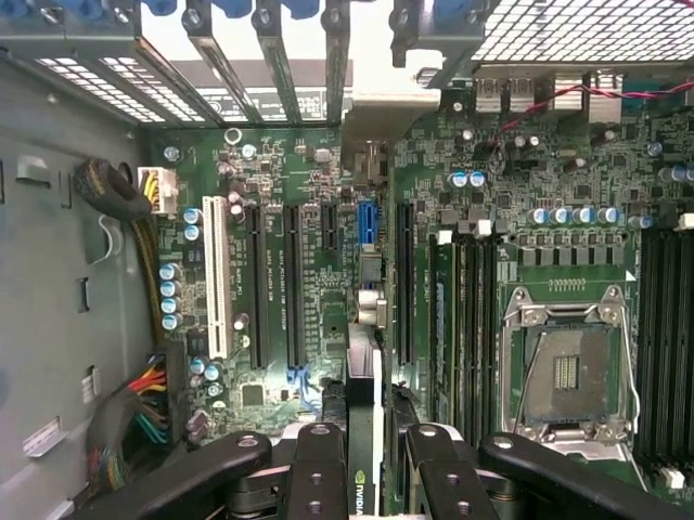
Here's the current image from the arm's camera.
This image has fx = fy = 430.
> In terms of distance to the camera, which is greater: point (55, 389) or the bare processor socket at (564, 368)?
The bare processor socket at (564, 368), it's more distant.
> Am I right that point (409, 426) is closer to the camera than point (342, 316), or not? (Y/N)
Y
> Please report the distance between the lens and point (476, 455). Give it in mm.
It's 102 mm away.
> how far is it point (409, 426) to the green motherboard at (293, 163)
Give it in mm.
I'd say 161 mm.
